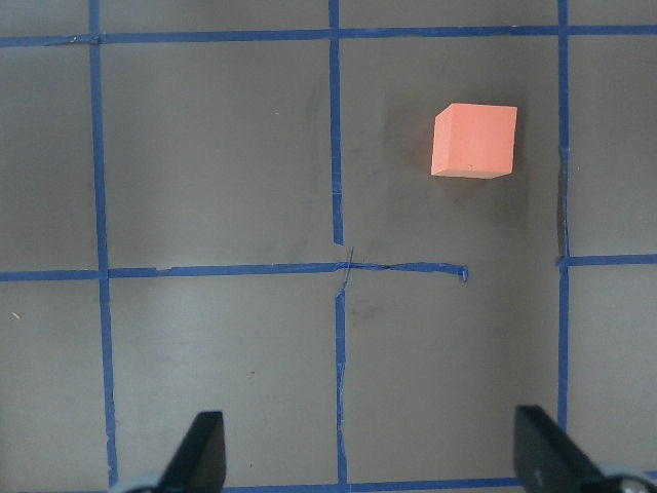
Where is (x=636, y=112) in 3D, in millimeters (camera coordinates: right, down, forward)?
(319, -141, 493)

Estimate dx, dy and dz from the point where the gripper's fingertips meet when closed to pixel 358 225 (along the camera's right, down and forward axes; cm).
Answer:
(1.8, -8.2, 33.5)

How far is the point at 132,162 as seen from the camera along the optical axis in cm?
48.7

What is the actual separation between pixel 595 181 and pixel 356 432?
366mm

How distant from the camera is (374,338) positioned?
503 millimetres

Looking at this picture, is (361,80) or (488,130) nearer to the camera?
(488,130)

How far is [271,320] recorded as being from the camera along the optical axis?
0.500 meters

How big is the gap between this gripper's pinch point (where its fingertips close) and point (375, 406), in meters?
0.366

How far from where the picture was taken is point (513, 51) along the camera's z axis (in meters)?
0.487

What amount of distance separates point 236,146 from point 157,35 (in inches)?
5.34

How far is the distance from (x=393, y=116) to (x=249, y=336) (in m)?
0.272

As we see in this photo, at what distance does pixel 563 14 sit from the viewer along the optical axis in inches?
19.12

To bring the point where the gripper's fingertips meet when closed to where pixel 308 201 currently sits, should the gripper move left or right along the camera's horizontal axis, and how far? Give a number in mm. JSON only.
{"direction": "left", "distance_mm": 34}

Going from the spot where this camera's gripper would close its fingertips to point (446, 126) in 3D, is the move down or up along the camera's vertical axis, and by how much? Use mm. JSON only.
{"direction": "up", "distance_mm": 171}

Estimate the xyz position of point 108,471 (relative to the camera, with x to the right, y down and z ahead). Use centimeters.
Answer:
(-23.6, 23.9, 50.7)

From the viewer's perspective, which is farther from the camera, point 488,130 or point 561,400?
point 561,400

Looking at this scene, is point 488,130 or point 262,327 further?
point 262,327

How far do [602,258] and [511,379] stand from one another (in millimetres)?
160

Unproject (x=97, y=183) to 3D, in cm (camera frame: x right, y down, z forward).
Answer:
(-23.9, -6.7, 48.8)

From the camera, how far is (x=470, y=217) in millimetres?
497

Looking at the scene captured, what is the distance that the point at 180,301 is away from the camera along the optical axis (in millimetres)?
497

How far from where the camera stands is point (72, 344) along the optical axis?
498 mm

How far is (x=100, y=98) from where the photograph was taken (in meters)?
0.483

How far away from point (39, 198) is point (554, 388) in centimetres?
57.6

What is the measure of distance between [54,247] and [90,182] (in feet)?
0.253
